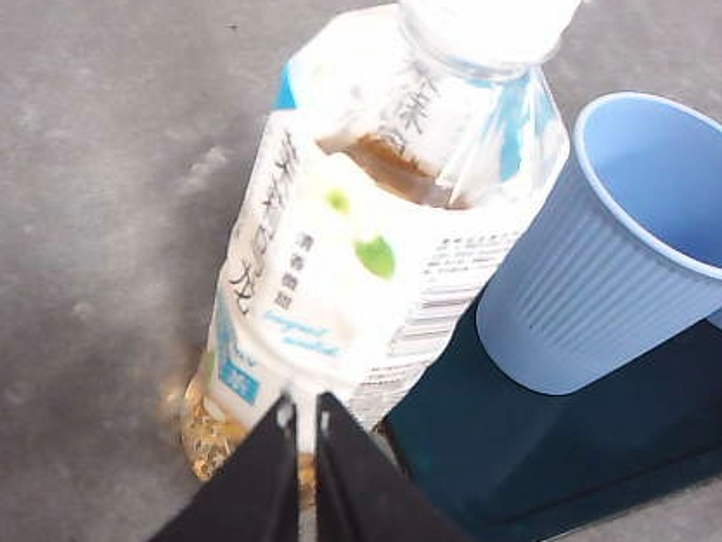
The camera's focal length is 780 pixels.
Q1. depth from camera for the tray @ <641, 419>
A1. It's 35.0 cm away.

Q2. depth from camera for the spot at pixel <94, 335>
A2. It's 29.7 cm away.

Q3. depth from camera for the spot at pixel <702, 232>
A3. It's 31.4 cm away.

